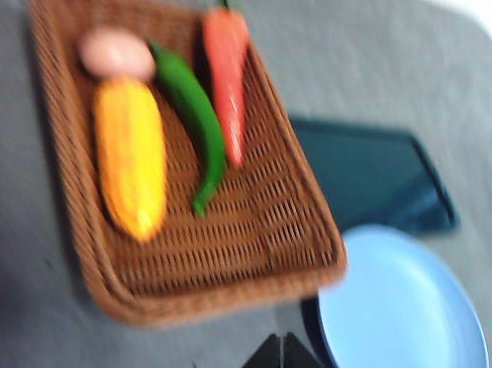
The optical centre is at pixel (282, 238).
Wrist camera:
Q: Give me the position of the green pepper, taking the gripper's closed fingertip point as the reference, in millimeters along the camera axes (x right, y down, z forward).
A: [-77, -138, 270]
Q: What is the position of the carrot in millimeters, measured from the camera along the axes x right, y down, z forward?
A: [-50, -151, 407]
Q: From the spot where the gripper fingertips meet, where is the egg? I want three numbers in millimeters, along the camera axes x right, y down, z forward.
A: [-137, -181, 244]
